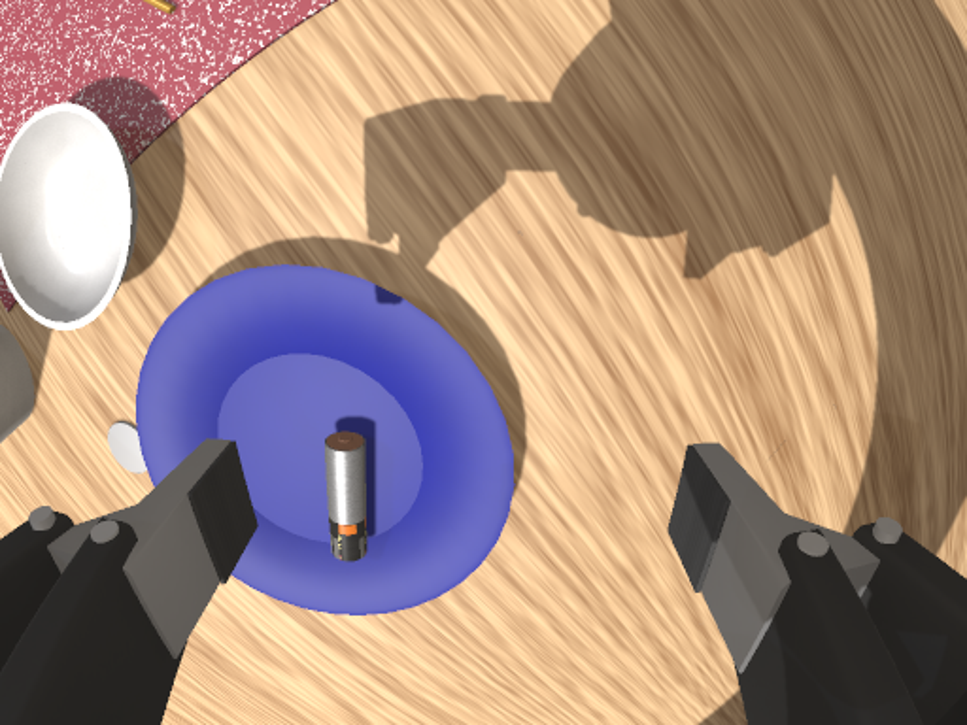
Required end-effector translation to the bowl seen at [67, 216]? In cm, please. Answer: Head 15.8 centimetres left, 5.6 centimetres up and 7.9 centimetres forward.
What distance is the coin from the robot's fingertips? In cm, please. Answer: Looks like 17.9 centimetres.
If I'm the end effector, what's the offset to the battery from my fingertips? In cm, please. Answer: About 4.3 centimetres left, 4.7 centimetres down and 6.4 centimetres forward.
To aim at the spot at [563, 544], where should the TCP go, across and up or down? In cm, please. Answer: Shift it 3.7 centimetres right and 8.6 centimetres down.
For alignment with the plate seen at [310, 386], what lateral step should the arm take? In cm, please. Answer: That's 5.6 centimetres left.
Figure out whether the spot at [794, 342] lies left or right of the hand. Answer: It's right for the spot at [794, 342].
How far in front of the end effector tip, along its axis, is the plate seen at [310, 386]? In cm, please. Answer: It's 7.9 centimetres.
